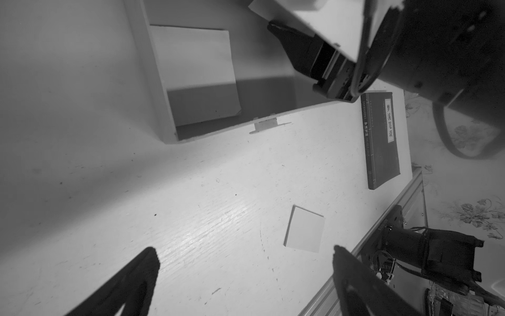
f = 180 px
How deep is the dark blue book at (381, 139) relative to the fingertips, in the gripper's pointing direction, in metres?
0.297 m
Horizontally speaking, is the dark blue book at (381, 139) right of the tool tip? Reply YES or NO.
YES
